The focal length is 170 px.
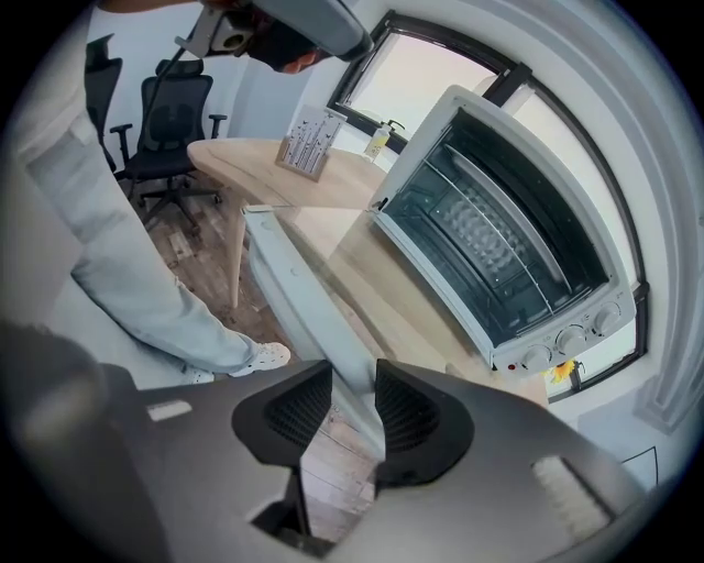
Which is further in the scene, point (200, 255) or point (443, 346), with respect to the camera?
point (200, 255)

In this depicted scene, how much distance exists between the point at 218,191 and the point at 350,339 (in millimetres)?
1674

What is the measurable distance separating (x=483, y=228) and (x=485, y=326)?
259 millimetres

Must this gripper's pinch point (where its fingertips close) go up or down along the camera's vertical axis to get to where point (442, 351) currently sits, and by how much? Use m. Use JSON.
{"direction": "down", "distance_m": 0.049}

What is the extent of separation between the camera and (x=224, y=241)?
92.0 centimetres

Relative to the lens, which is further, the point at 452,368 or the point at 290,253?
the point at 452,368

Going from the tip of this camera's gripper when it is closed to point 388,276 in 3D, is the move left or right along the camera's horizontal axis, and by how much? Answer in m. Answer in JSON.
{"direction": "right", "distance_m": 0.058}

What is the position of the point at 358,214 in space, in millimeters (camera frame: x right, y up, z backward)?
(7, 123, -304)

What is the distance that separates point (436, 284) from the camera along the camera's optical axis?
251mm

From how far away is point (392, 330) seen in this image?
7.34 inches

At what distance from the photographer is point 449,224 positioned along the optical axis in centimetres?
42.2

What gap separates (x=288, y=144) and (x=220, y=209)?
1.224 meters

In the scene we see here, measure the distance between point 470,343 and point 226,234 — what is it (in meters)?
1.357

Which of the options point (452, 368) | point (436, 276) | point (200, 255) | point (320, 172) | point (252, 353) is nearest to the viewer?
point (452, 368)

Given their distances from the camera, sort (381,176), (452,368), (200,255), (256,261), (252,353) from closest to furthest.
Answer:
(256,261), (452,368), (252,353), (381,176), (200,255)

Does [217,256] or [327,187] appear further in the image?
[217,256]

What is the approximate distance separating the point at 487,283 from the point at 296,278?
48.8cm

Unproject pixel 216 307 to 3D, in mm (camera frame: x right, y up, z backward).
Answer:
(-719, -146, -708)

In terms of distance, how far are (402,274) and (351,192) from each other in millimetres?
230

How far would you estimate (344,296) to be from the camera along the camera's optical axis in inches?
7.20

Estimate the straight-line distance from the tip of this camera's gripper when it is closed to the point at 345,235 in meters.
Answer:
0.184

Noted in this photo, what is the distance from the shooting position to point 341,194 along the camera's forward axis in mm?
329

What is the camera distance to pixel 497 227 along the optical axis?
33.6 cm

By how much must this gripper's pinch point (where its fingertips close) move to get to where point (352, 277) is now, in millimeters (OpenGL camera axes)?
(5, 55, -98)

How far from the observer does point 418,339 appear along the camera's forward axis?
198 mm

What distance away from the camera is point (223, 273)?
2.687 feet

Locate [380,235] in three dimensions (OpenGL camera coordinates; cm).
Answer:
(4.7, 8.0, -29.6)
